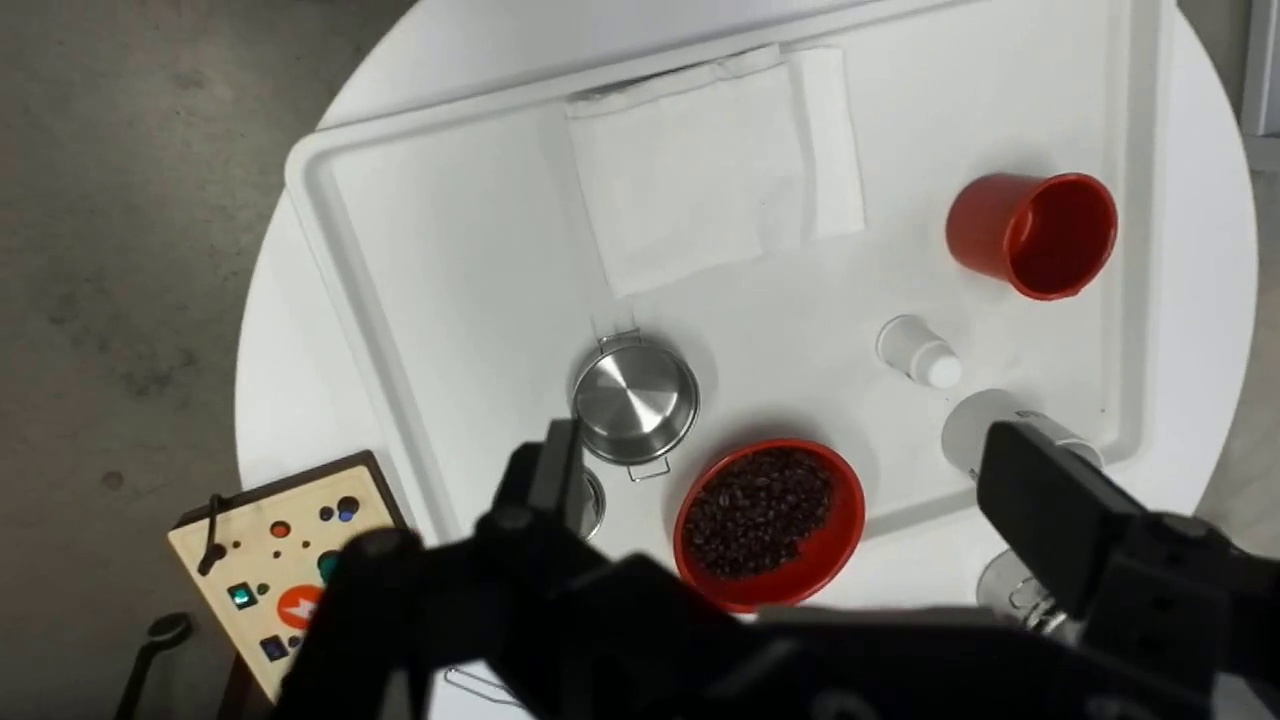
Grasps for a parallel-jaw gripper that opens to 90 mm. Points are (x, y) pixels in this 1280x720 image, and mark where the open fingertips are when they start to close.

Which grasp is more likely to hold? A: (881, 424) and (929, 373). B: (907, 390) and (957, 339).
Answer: B

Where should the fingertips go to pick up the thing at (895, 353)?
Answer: [[908, 399], [940, 313]]

